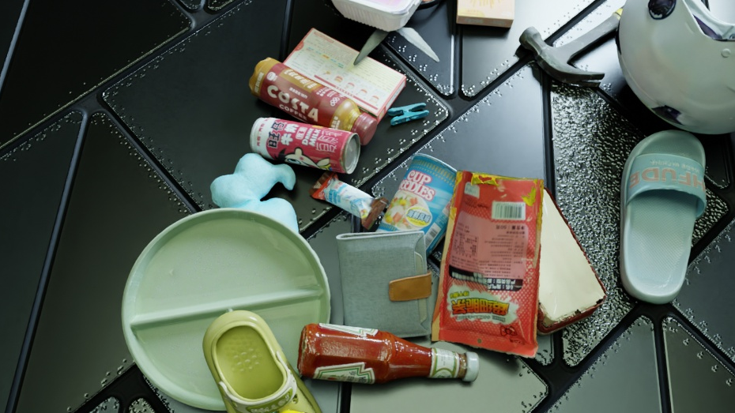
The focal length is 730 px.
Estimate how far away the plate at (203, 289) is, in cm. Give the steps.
Edge pixels: (121, 310), (330, 310)
Physical size: about 23.9 cm
Apparent size = 330 - 121 = 209 px
Depth = focal length * physical size / apparent size = 730 * 23.9 / 209 = 83.5 cm
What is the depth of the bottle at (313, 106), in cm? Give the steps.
Edge pixels: (253, 71), (374, 134)
Physical size: about 18.2 cm
Apparent size = sqrt((374 - 253)^2 + (134 - 71)^2) = 136 px
Depth = focal length * physical size / apparent size = 730 * 18.2 / 136 = 97.7 cm
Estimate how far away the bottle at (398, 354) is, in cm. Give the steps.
Edge pixels: (298, 348), (479, 365)
Physical size: about 20.7 cm
Apparent size = sqrt((479 - 298)^2 + (365 - 348)^2) = 182 px
Depth = focal length * physical size / apparent size = 730 * 20.7 / 182 = 83.0 cm
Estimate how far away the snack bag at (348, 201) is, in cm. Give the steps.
Edge pixels: (318, 179), (380, 216)
Physical size: about 9.2 cm
Apparent size = sqrt((380 - 318)^2 + (216 - 179)^2) = 72 px
Depth = focal length * physical size / apparent size = 730 * 9.2 / 72 = 93.3 cm
